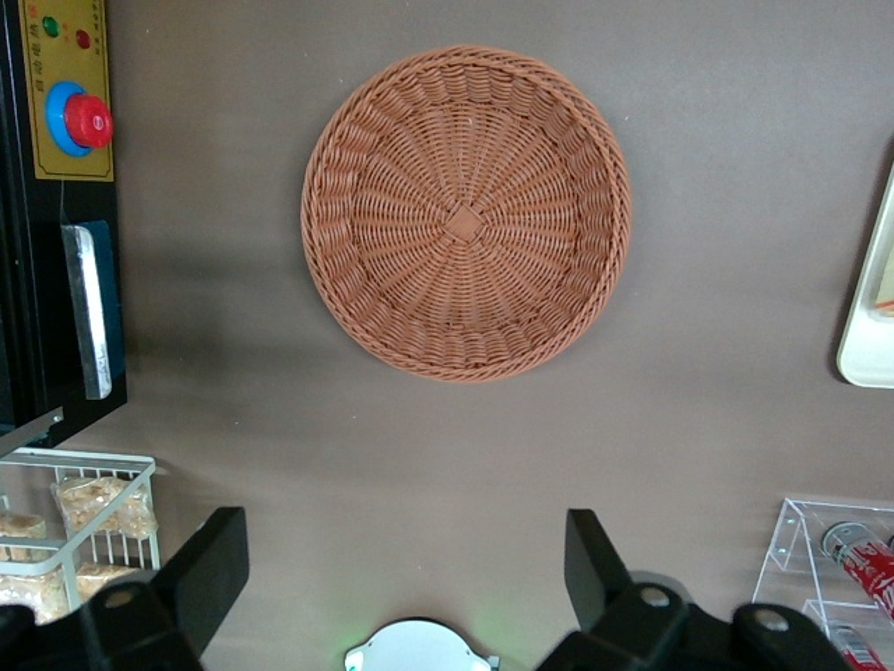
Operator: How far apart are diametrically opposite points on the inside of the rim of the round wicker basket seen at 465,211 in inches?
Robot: around 10.8 inches
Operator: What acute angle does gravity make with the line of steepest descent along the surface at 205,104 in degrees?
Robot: around 90 deg
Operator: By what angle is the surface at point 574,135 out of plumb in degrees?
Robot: around 27 deg
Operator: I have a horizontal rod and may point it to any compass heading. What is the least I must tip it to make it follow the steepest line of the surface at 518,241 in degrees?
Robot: around 2 deg
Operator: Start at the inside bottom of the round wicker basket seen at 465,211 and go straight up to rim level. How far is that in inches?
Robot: around 1.7 inches
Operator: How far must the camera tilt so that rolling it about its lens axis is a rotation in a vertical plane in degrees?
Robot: around 73 deg
